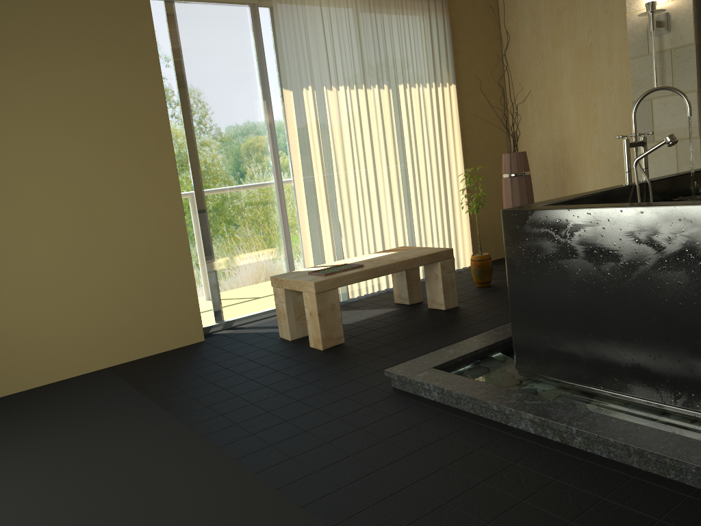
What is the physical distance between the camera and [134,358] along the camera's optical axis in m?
3.78

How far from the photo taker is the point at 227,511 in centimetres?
188

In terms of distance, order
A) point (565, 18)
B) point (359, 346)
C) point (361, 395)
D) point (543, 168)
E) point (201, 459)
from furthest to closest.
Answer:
point (543, 168), point (565, 18), point (359, 346), point (361, 395), point (201, 459)

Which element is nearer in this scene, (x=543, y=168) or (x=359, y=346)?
(x=359, y=346)

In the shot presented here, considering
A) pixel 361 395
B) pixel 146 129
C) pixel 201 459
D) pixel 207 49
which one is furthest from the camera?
pixel 207 49

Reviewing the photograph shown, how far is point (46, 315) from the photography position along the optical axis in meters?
3.49

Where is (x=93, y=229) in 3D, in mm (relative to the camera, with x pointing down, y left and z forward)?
(-147, 1532, 3618)

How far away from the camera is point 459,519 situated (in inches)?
66.3

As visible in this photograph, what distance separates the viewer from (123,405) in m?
2.98

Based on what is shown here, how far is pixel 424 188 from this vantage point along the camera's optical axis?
5097 mm

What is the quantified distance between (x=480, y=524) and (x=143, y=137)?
3049 millimetres

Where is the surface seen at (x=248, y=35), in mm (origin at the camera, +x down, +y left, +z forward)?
(-1565, 729, 4350)

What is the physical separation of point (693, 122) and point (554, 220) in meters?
2.48

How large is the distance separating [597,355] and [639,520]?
81 centimetres

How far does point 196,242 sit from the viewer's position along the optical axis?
4177 mm

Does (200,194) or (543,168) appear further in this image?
(543,168)

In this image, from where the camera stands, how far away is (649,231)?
6.76 ft

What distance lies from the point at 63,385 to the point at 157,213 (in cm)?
115

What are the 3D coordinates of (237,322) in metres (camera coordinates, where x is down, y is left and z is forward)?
(0.50, 0.81, 4.37)

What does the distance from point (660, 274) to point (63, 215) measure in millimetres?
3096

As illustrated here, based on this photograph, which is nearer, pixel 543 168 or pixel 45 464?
pixel 45 464

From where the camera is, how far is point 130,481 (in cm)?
216

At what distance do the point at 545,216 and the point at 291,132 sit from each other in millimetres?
2403
